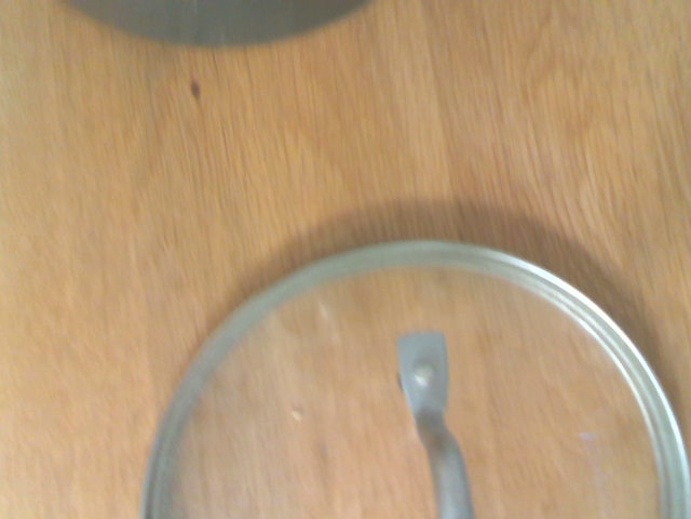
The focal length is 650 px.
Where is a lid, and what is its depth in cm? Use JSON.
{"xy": [332, 400], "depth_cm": 20.8}
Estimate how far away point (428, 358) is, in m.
0.21
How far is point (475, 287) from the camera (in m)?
0.21
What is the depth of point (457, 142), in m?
0.22
